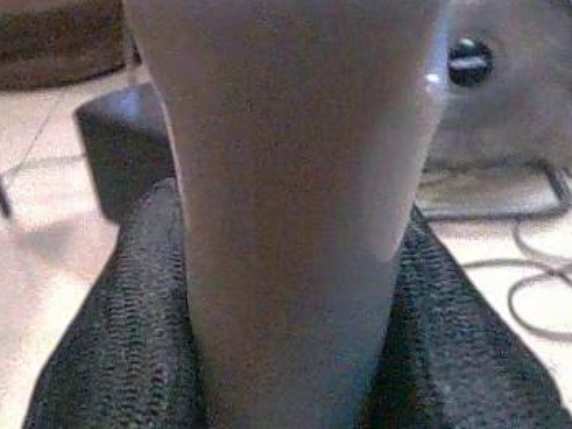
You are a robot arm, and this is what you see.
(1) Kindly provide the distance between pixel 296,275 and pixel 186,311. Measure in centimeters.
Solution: About 1.4 cm.
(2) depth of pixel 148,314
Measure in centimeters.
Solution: About 6.3 cm.
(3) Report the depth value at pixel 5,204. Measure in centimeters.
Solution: About 145.3 cm.
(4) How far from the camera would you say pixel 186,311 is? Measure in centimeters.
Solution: About 6.4 cm.
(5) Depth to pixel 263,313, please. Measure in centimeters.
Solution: About 5.8 cm.
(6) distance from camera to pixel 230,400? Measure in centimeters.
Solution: About 6.5 cm.
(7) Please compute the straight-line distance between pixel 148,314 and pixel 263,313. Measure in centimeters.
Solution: About 1.2 cm.
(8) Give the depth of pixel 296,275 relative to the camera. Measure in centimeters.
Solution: About 5.6 cm.
